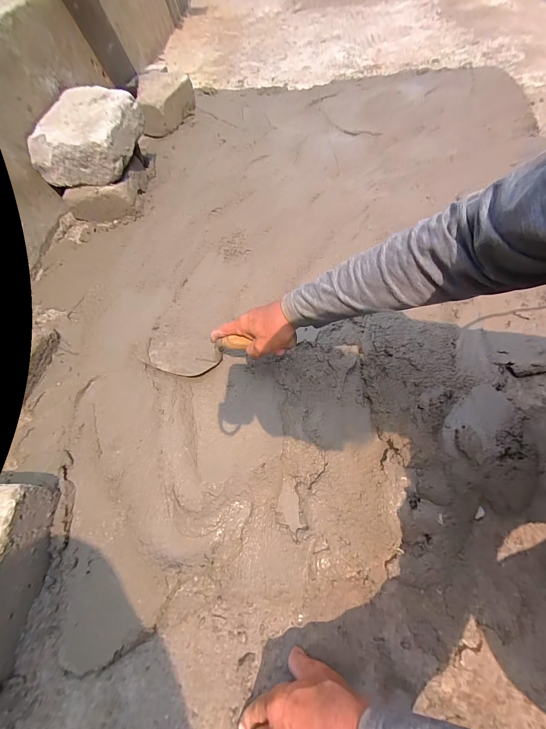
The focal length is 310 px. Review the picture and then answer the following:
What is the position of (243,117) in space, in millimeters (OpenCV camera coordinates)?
(-104, -880, 1096)

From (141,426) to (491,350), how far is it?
1.992 ft

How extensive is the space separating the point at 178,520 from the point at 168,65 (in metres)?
2.06

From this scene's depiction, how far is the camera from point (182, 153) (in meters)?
0.96

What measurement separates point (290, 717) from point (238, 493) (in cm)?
21.6

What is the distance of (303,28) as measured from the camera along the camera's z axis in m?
1.62

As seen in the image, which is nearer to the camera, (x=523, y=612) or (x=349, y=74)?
(x=523, y=612)

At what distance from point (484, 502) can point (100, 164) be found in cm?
100.2

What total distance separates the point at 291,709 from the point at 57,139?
1066 millimetres

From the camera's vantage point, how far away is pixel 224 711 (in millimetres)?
345

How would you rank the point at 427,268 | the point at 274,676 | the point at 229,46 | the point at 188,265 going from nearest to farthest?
1. the point at 427,268
2. the point at 274,676
3. the point at 188,265
4. the point at 229,46

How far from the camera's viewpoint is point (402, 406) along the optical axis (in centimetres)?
48.3

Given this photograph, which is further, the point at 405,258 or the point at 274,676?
the point at 274,676

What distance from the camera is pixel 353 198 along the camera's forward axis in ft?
2.54

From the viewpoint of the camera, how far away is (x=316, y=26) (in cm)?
161.6

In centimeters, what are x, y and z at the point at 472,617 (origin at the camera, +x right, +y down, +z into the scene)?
(24.3, 30.8, 37.5)

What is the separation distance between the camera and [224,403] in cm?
51.2

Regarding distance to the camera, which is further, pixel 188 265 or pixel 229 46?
pixel 229 46

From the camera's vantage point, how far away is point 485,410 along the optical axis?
0.48 metres

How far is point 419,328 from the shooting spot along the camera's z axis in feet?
1.85

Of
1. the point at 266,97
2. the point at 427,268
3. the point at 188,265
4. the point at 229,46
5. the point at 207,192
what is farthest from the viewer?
the point at 229,46

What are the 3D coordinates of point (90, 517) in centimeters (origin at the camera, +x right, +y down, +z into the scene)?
(-25.3, 21.3, 42.8)

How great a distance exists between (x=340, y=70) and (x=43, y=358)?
1595 millimetres
